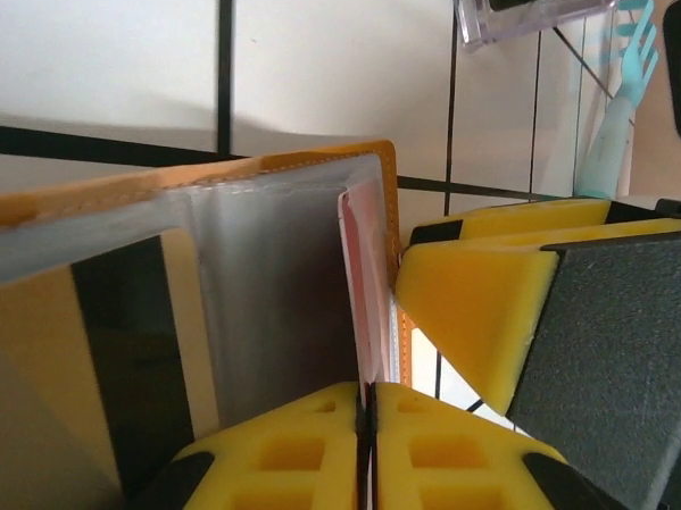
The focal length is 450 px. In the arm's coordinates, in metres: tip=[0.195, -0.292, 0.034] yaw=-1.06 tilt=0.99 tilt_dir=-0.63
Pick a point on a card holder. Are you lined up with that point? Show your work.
Card holder: pixel (227, 172)
Going straight down, the gripper lands at: (290, 377)
Gap right in the picture ≈ -0.017 m
Gap up in the picture ≈ 0.048 m
Picture right, in the arm's axes = (cos(yaw), sin(yaw)) = (cos(-1.06), sin(-1.06)) = (0.489, -0.872)
Picture up, in the arm's axes = (-sin(yaw), cos(yaw)) = (0.872, 0.489)
Move = gap right × picture right + gap up × picture up = -0.017 × (0.489, -0.872) + 0.048 × (0.872, 0.489) = (0.034, 0.038) m
New position = tip + move = (0.195, -0.292) + (0.034, 0.038) = (0.229, -0.254) m
Distance to move = √(0.034² + 0.038²) = 0.051 m
Lined up (within 0.02 m)? 0.051 ≥ 0.02, so no
